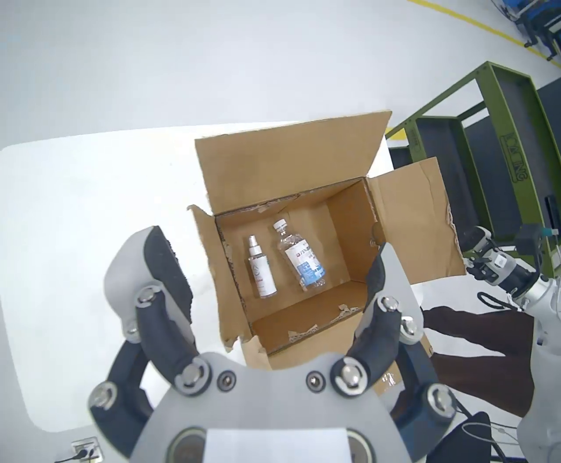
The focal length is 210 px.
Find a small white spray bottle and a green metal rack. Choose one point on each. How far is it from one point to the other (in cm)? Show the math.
Small white spray bottle: at (261, 275), depth ≈ 45.3 cm
Green metal rack: at (482, 131), depth ≈ 103.1 cm
Offset in the image plane ≈ 131.4 cm
Depth offset = 103.1 - 45.3 = 57.8 cm
Straight-line distance = √(offset in the image plane² + depth offset²) = √(131.4² + 57.8²) = 143.6 cm
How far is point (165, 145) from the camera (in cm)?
47.1
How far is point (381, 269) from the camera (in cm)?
9.7
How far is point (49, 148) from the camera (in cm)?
40.5
